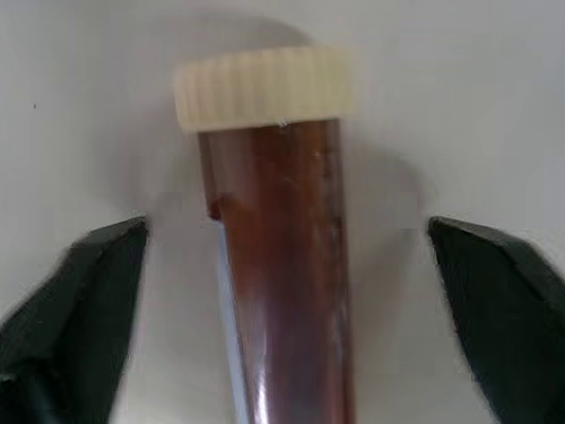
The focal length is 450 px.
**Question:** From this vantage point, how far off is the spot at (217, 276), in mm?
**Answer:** Somewhere near 101mm.

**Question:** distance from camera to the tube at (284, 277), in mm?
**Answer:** Looks like 85mm.

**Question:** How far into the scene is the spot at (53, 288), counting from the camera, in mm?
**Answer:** Roughly 67mm.

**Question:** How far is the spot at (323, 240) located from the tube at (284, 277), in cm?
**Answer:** 1.0cm

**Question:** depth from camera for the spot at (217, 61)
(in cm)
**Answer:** About 7.5cm.

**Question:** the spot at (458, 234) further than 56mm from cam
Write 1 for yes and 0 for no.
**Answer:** 1

